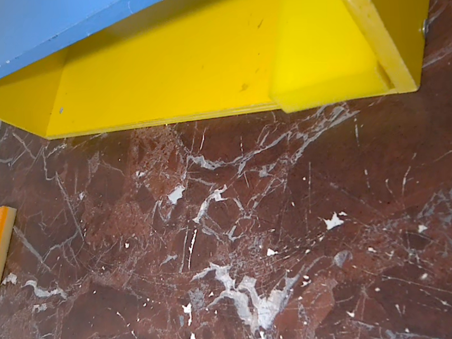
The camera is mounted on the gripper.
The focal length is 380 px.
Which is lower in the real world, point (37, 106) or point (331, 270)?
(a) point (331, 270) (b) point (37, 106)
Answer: (a) point (331, 270)
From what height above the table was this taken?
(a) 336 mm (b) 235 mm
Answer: (b) 235 mm
